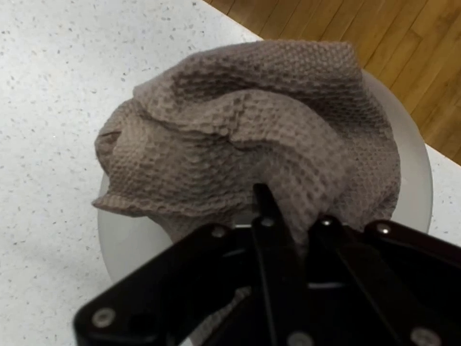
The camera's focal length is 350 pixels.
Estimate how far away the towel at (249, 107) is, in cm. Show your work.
Actual size ≈ 7.6 cm
Endpoints: (246, 211), (251, 42)
Size in the image = √((251 - 246)² + (211 - 42)²) = 169 px
Depth = focal length · actual size / size in the image = 350 · 7.6 / 169 = 15.7 cm
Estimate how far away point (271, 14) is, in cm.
108.7
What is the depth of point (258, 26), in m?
1.09
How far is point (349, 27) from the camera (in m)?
1.13
